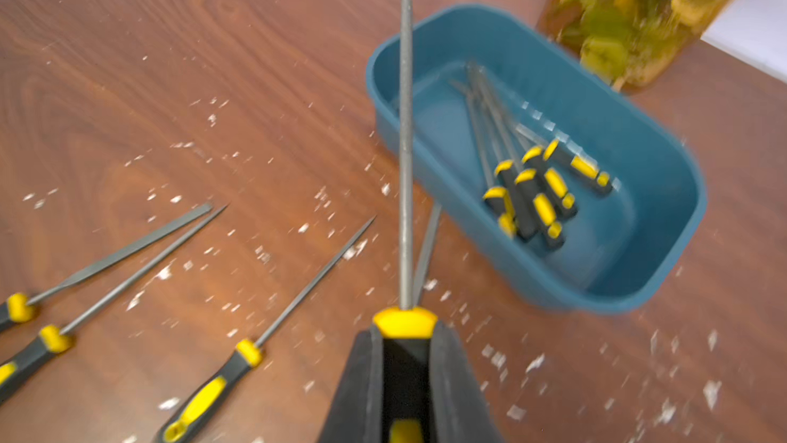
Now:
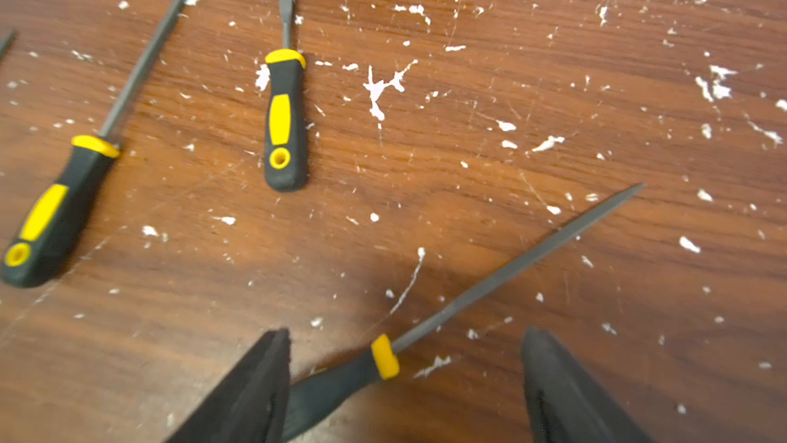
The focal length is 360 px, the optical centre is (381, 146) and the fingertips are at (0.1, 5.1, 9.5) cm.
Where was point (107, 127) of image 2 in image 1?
[263, 338]
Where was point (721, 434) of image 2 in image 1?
out of view
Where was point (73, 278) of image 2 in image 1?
out of view
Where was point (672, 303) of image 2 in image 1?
out of view
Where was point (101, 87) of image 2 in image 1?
[264, 292]
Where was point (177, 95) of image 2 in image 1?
[312, 333]
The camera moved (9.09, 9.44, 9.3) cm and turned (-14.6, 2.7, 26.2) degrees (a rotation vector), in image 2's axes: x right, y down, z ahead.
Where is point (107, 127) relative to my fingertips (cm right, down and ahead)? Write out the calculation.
In image 1: (263, 338)
Lens distortion: small
With the camera's turn undone = (263, 338) rotated by (14.6, -2.7, -26.2) degrees = (327, 268)
Shift in x = 327 - 107 = 220 px
Pixels from centre = 327 - 381 = -54 px
Depth = (focal length * move right - pixels from centre * move ahead) / shift = (360 * 9.09 - (-54) * 9.3) / 220 = (3272.4 - (-502.2)) / 220 = 3774.6 / 220 = 17.2 cm
Right of the camera = (x - centre x) * depth / focal length = (107 - 381) * 17.2 / 360 = -13.1 cm
Down from the camera = (y - centre y) * depth / focal length = (127 - 146) * 17.2 / 360 = -0.9 cm
From the fingertips = (right, down, depth) - fingertips = (-13.1, -0.9, 17.2) - (0.1, 5.1, 9.5) = (-13.2, -6.0, 7.7) cm
Is that point where the fingertips would close? no
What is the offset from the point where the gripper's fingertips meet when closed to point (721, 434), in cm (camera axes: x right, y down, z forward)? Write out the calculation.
In image 1: out of view, so can't triangulate
Estimated depth ~ 11.8 cm
Right of the camera ~ 11.2 cm
Down from the camera ~ 8.9 cm
From the fingertips = (right, down, depth) - fingertips = (11.2, 8.9, 11.8) - (0.1, 5.1, 9.5) = (11.1, 3.8, 2.3) cm
Is that point where the fingertips would close? no
